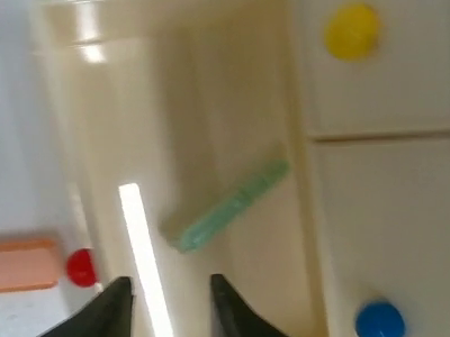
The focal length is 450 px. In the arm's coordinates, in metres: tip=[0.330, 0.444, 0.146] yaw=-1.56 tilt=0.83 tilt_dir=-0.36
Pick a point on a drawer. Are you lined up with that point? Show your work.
Drawer: pixel (393, 240)
Where the gripper would land if it went straight down: (106, 241)
Offset right in the picture ~ 0.084 m
Offset up in the picture ~ 0.011 m
Picture right, in the arm's axes = (cos(yaw), sin(yaw)) = (cos(-1.56), sin(-1.56)) = (0.011, -1.000)
Picture up, in the arm's axes = (-sin(yaw), cos(yaw)) = (1.000, 0.011)
Move = offset right * picture right + offset up * picture up = 0.084 * (0.011, -1.000) + 0.011 * (1.000, 0.011) = (0.012, -0.084) m
New position = tip + move = (0.330, 0.444) + (0.012, -0.084) = (0.342, 0.360) m
Distance to move = sqrt(0.012**2 + (-0.084)**2) = 0.085 m
Lined up (within 0.02 m)? 0.085 >= 0.02, so no
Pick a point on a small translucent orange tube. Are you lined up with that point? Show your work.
Small translucent orange tube: pixel (28, 264)
Where the gripper would land if it went straight down: (106, 241)
Offset right in the picture ~ -0.043 m
Offset up in the picture ~ -0.009 m
Picture right, in the arm's axes = (cos(yaw), sin(yaw)) = (cos(-1.56), sin(-1.56)) = (0.011, -1.000)
Picture up, in the arm's axes = (-sin(yaw), cos(yaw)) = (1.000, 0.011)
Move = offset right * picture right + offset up * picture up = -0.043 * (0.011, -1.000) + (-0.009) * (1.000, 0.011) = (-0.009, 0.043) m
New position = tip + move = (0.330, 0.444) + (-0.009, 0.043) = (0.321, 0.487) m
Distance to move = sqrt((-0.009)**2 + 0.043**2) = 0.044 m
Lined up (within 0.02 m)? 0.044 >= 0.02, so no
